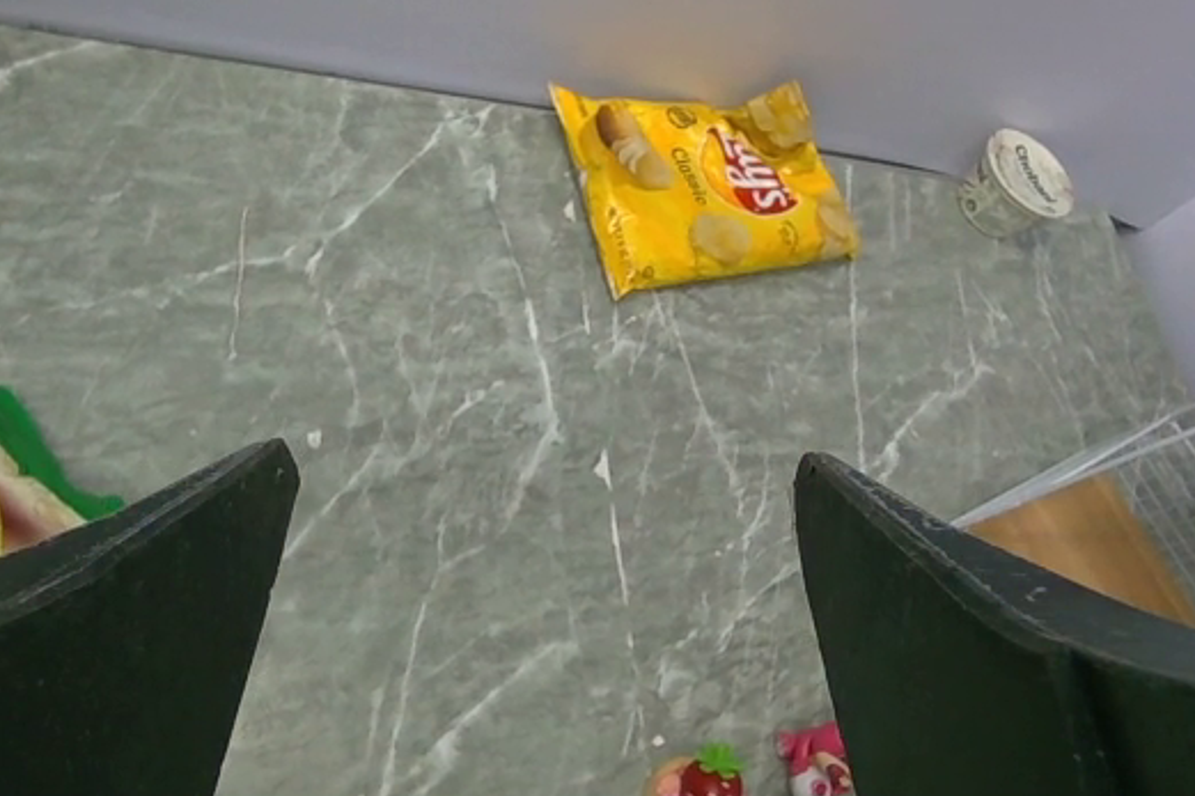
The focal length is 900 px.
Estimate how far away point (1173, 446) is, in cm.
77.8
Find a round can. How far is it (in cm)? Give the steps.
Position in the image: (1017, 182)
Edge pixels: (995, 237), (1046, 147)
Apparent size = √((1046 - 995)² + (237 - 147)²) = 103 px
Physical size ≈ 9.4 cm
Distance = focal length × physical size / apparent size = 900 × 9.4 / 103 = 82.1 cm
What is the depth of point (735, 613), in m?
0.557
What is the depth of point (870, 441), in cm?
65.8
